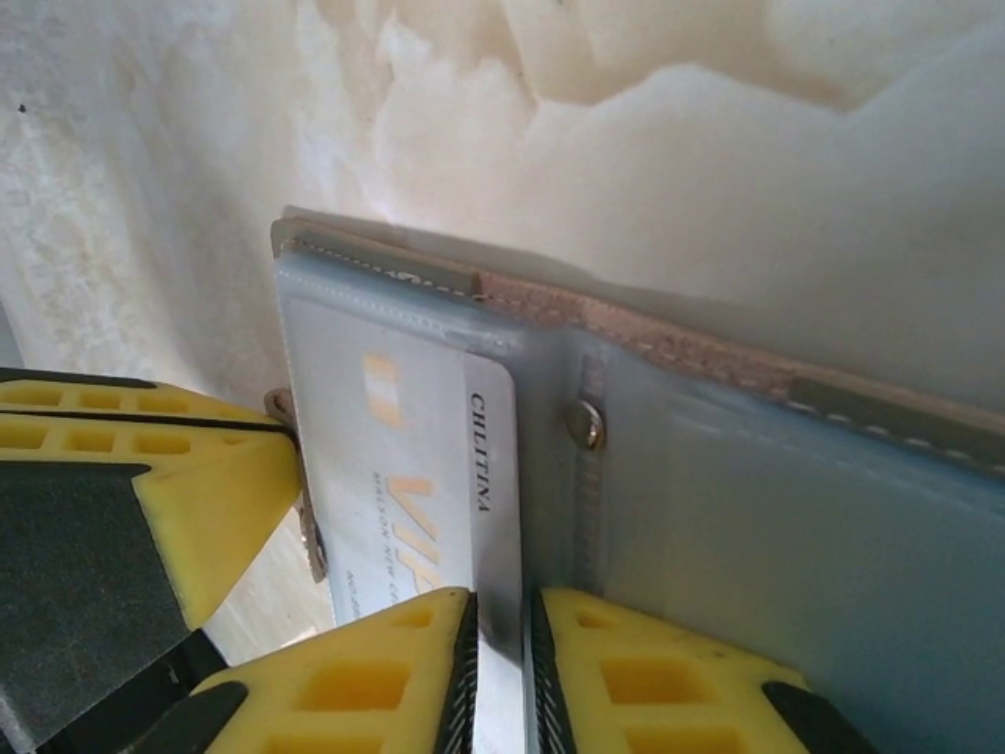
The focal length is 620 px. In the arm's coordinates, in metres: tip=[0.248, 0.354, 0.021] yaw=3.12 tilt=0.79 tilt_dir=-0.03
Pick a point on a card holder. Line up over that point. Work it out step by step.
Card holder: pixel (796, 511)
Where the gripper would land: (506, 617)
Error right in the image ≈ 0.033 m
Error up in the image ≈ 0.033 m
Image right, in the arm's axes = (cos(yaw), sin(yaw)) = (cos(3.12), sin(3.12)) = (-1.000, 0.022)
Image up, in the arm's axes = (-sin(yaw), cos(yaw)) = (-0.022, -1.000)
Move = error right * image right + error up * image up = 0.033 * (-1.000, 0.022) + 0.033 * (-0.022, -1.000) = (-0.034, -0.032) m
Goal = tip + move = (0.248, 0.354) + (-0.034, -0.032) = (0.214, 0.322) m
Length of the move = sqrt((-0.034)^2 + (-0.032)^2) = 0.047 m
Lined up already (within 0.02 m)? 0.047 >= 0.02, so no
